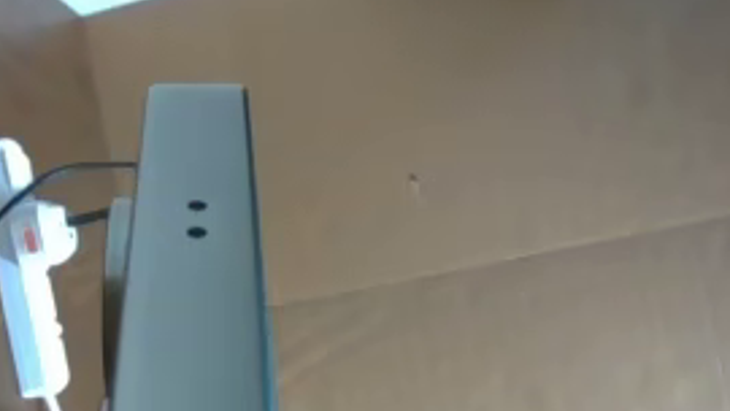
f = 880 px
Pixel [720, 168] sits 1088 mm from the camera.
The segment joining pixel [371, 39] and pixel [328, 128] has a length of 120 mm.
In this image, the depth of pixel [409, 236] is roughly 1089 mm.
Pixel [569, 371] and pixel [231, 77] sit about 542 mm from each other.
The scene depth at pixel [328, 128] is 1101 mm.
The camera is separated from pixel [231, 77] by 1113 mm.
